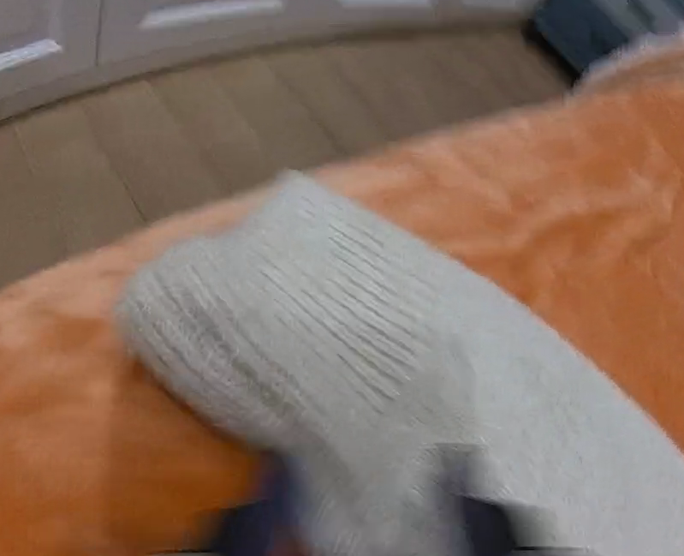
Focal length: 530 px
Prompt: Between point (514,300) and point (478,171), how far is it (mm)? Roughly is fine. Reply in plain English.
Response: distance from point (478,171) to point (514,300) is roughly 68 millimetres

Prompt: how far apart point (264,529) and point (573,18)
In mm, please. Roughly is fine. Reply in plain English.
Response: distance from point (264,529) to point (573,18) is roughly 1526 millimetres

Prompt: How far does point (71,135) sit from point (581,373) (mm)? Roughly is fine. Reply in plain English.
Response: The distance of point (581,373) from point (71,135) is about 724 millimetres.

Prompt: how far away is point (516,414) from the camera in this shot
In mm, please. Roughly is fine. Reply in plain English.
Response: From the viewpoint of this photo, point (516,414) is 144 millimetres away.

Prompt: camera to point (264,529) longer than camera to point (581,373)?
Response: nope

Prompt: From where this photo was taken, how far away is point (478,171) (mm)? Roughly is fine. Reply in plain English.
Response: In camera coordinates, point (478,171) has a depth of 210 millimetres.

